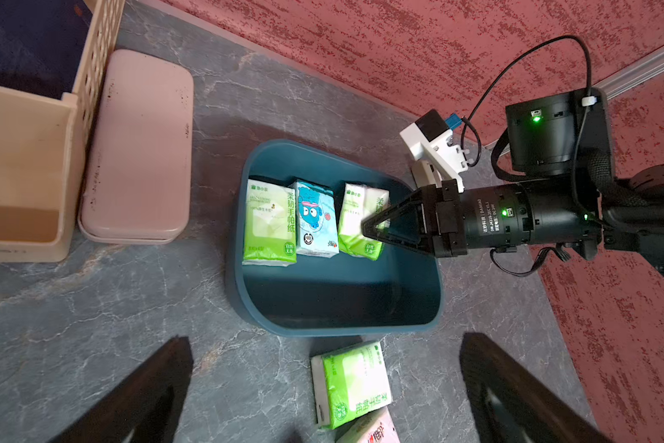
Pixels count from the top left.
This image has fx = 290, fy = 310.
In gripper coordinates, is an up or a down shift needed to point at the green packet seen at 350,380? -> down
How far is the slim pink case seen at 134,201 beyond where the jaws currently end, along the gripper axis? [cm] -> 12.6 cm
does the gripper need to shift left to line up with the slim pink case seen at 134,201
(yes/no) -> yes
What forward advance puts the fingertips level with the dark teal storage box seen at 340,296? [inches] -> 6.7 in
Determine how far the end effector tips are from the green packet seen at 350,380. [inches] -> 8.0 in
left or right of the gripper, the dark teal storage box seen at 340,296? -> right
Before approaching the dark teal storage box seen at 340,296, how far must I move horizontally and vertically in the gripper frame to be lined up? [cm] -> 1.5 cm to the right and 15.7 cm down
